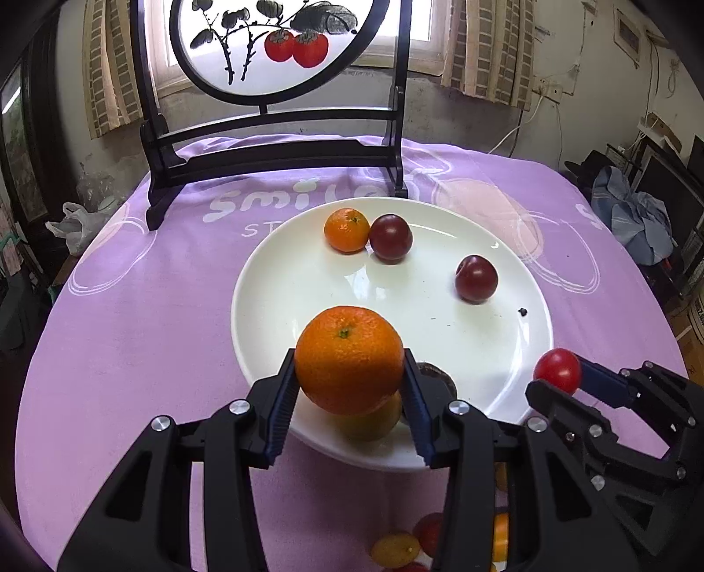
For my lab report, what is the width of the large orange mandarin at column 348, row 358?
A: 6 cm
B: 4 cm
B
